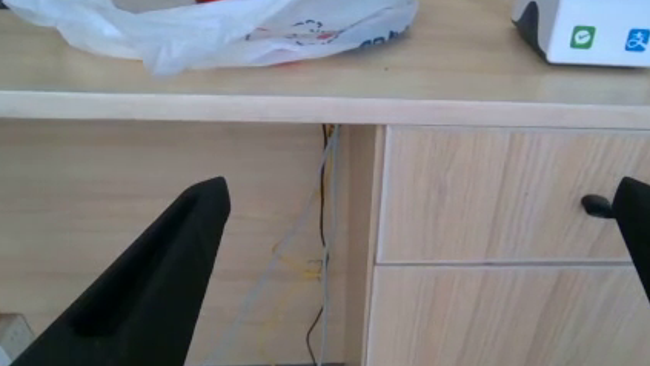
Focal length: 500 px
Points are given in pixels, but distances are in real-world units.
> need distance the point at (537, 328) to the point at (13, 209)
0.953 m
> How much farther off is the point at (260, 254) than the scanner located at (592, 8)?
0.668 m
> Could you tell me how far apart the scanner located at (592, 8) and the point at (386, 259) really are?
0.257 m
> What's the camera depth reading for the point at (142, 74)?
0.368 m
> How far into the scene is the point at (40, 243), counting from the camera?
1.055 m
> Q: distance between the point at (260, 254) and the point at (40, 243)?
0.430 m
